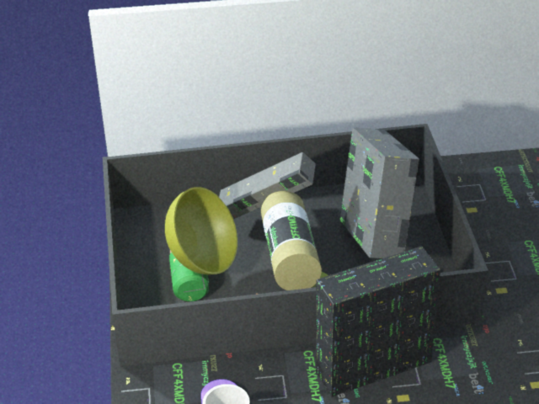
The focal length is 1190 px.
the bottle at (290, 241) depth ... 6.3 ft
depth reading for the point at (141, 211) ... 7.3 ft
Euclidean the box at (268, 183)–the bottle at (290, 241) ... 0.5 ft
3D distance between the point at (454, 40) and the point at (141, 211) ... 2.4 ft
depth at the point at (112, 201) ... 7.2 ft
direct distance the point at (221, 153)–the point at (112, 201) ... 0.7 ft
